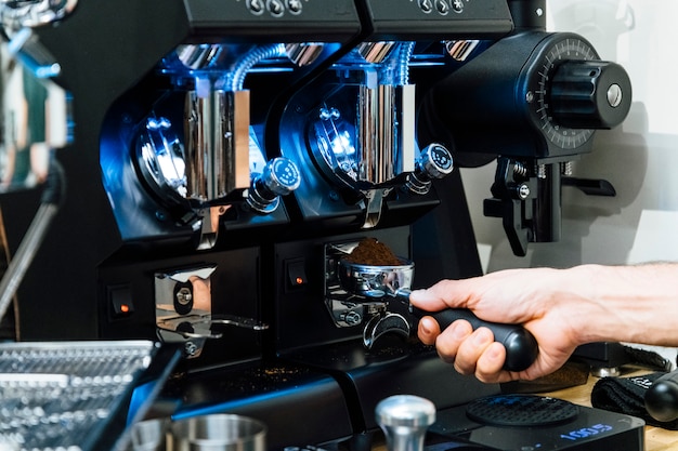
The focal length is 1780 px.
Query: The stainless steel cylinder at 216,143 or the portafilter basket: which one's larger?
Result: Looking at the stainless steel cylinder at 216,143 and the portafilter basket, the one that is larger in reality is the stainless steel cylinder.
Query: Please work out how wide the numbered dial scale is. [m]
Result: The physical width of the numbered dial scale comes out to 0.10 metres.
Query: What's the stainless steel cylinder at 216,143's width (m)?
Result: The stainless steel cylinder at 216,143 has a width of 0.06 metres.
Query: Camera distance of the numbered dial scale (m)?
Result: The numbered dial scale is at a depth of 1.81 metres.
